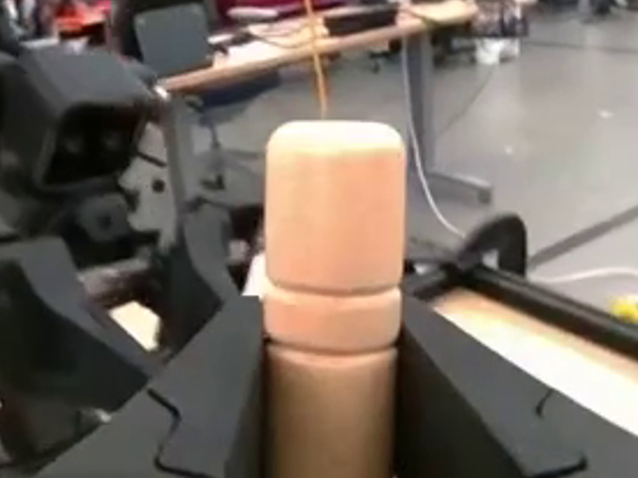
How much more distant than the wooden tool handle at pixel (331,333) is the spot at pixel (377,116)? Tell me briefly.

4.09 m.

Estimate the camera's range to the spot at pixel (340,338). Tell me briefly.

About 0.09 m.

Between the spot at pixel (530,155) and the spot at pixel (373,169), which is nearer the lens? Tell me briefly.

The nearer one is the spot at pixel (373,169).

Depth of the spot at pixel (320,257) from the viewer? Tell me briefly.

It's 0.09 m away.

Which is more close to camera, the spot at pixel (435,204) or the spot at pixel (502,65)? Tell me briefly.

That's the spot at pixel (435,204).

